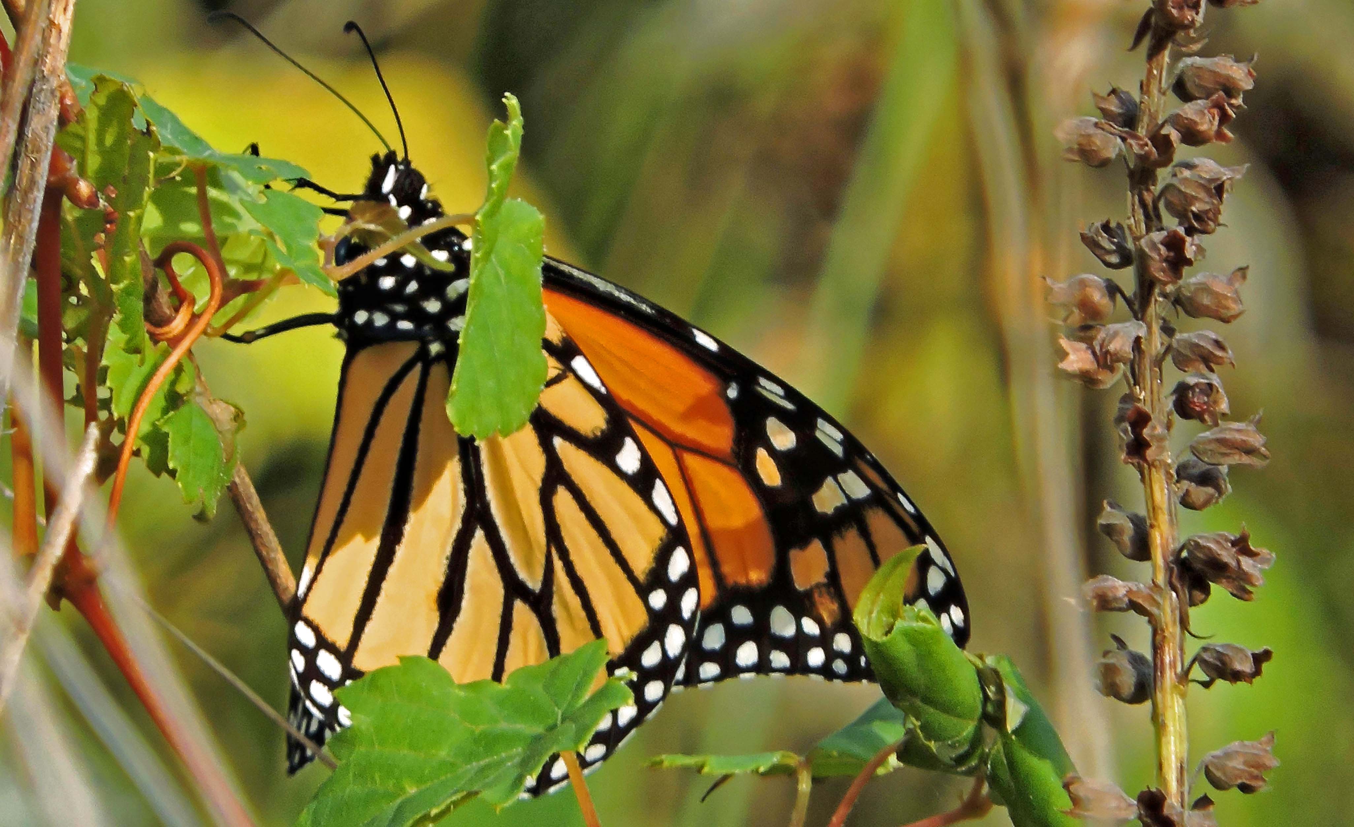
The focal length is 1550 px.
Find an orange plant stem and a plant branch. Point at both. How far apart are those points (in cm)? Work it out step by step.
Orange plant stem: pixel (168, 363), depth ≈ 12.6 cm
Plant branch: pixel (1162, 463), depth ≈ 11.7 cm
Difference across the image ≈ 7.8 cm
Depth difference = 12.6 - 11.7 = 0.9 cm
Straight-line distance = √(difference across the image² + depth difference²) = √(7.8² + 0.9²) = 7.9 cm
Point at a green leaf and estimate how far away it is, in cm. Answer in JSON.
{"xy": [501, 303], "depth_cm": 13.3}
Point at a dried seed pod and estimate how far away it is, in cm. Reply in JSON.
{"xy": [1223, 563], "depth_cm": 11.5}
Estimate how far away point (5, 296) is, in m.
0.109
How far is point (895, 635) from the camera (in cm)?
12.1
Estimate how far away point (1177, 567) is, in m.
0.119
